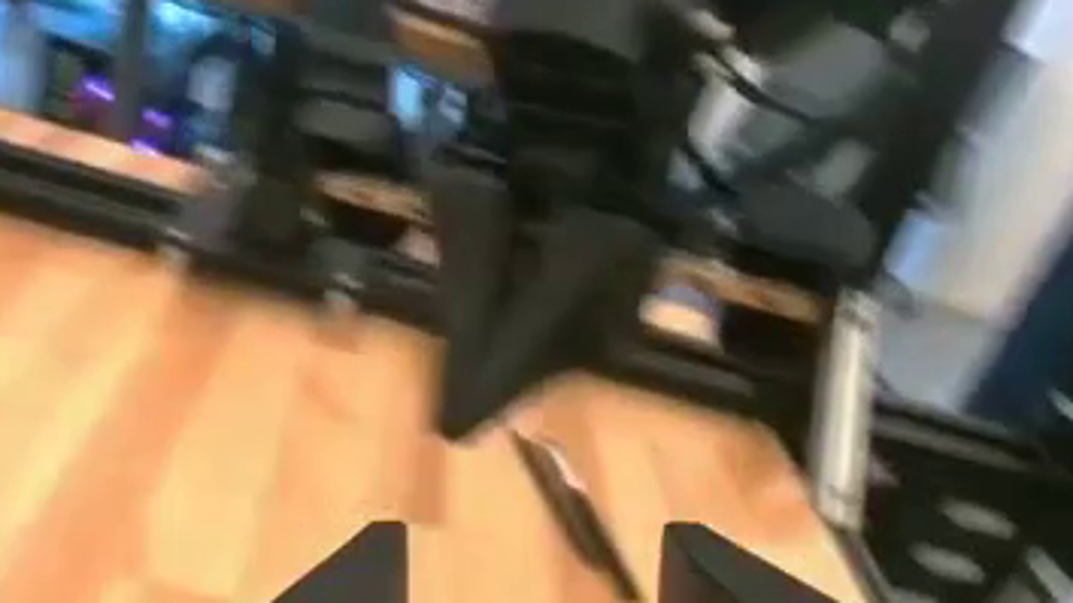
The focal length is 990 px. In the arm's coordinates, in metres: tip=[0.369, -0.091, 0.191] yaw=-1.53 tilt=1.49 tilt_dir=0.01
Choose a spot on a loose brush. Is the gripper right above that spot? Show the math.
Loose brush: pixel (574, 513)
Spot straight below the gripper: below the picture
Offset right in the picture ≈ 0.104 m
Offset up in the picture ≈ 0.343 m
Picture right, in the arm's axes = (cos(yaw), sin(yaw)) = (cos(-1.53), sin(-1.53)) = (0.041, -0.999)
Picture up, in the arm's axes = (-sin(yaw), cos(yaw)) = (0.999, 0.041)
Move = offset right * picture right + offset up * picture up = 0.104 * (0.041, -0.999) + 0.343 * (0.999, 0.041) = (0.347, -0.090) m
New position = tip + move = (0.369, -0.091) + (0.347, -0.090) = (0.716, -0.181) m
Length of the move = sqrt(0.347^2 + (-0.090)^2) = 0.358 m
Lined up (within 0.02 m)? 0.358 >= 0.02, so no
